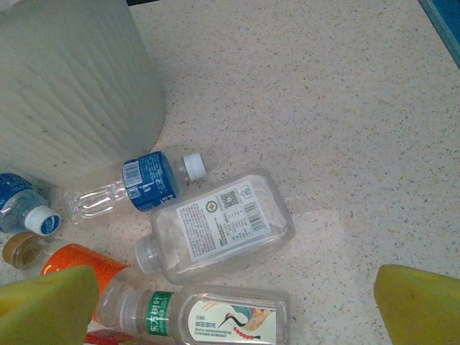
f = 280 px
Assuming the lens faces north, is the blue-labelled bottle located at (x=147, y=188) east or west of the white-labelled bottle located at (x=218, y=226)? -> west
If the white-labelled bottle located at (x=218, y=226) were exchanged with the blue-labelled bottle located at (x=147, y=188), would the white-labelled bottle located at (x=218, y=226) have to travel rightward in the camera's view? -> no
